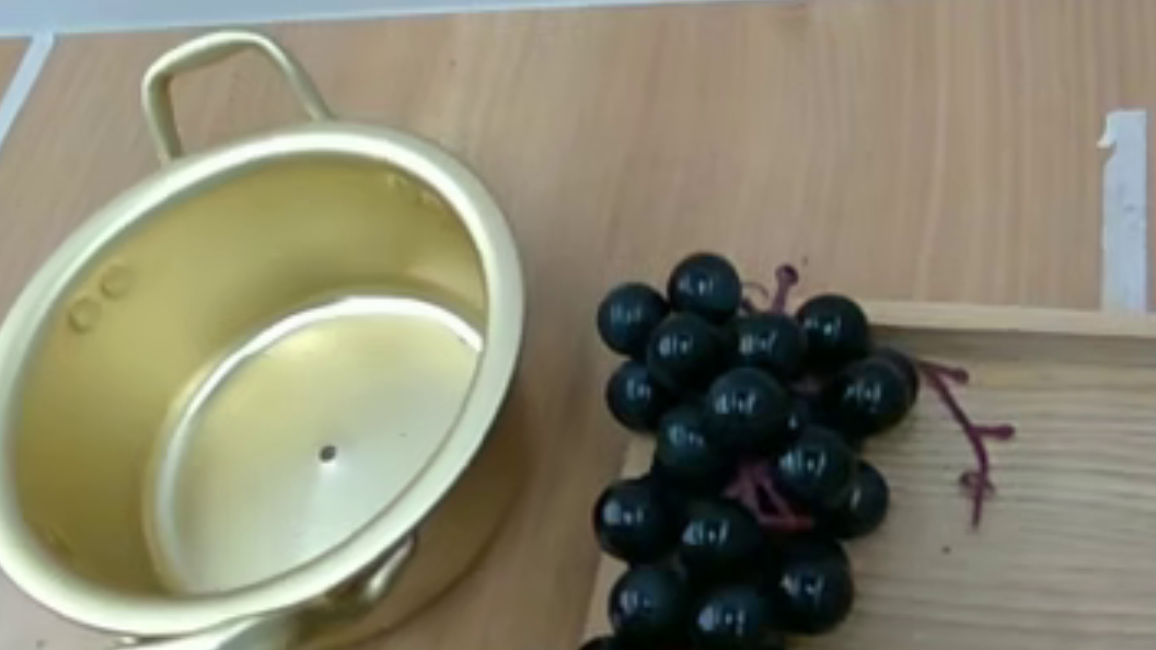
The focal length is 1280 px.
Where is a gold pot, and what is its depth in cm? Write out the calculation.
Position in the image: (241, 441)
Edge pixels: (37, 277), (488, 533)
Apparent size = sqrt((488 - 37)^2 + (533 - 277)^2) = 519 px
Physical size: about 15.9 cm
Depth = focal length * physical size / apparent size = 1280 * 15.9 / 519 = 39.2 cm
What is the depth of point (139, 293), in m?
0.405
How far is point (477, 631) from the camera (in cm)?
36.9
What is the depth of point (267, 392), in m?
0.427
